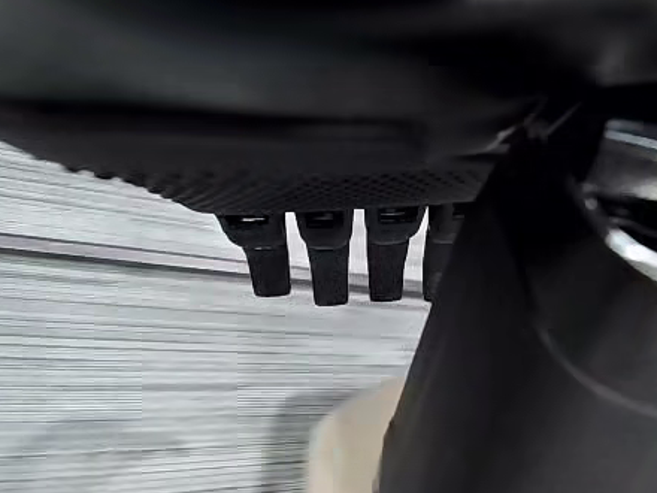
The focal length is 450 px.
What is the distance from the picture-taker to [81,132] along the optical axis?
0.206ft

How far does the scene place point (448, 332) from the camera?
6.9cm

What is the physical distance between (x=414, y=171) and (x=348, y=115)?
0.071 feet

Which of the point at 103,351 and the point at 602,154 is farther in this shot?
the point at 103,351

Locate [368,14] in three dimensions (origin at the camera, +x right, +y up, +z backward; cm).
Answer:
(0.4, 2.4, -4.7)

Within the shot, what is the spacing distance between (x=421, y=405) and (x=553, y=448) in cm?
2.3

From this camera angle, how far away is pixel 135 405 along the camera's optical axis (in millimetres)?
591

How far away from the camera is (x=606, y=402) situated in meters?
0.051

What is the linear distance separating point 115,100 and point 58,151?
16mm

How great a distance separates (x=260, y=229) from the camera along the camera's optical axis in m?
0.138

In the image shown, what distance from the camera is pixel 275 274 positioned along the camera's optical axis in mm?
178

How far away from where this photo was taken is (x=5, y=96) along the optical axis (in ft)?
0.193

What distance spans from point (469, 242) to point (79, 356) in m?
0.642

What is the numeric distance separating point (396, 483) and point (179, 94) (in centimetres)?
7.4

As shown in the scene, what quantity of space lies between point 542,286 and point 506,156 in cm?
2.2

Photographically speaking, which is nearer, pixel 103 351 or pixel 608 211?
pixel 608 211

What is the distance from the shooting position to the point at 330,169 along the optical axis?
7.6cm

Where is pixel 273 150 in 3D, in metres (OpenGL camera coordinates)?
(-0.008, 0.014, -0.069)

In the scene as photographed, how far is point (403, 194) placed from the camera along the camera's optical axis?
0.308 ft

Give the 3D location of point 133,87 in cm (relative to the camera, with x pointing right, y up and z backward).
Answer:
(-2.3, 1.9, -5.6)
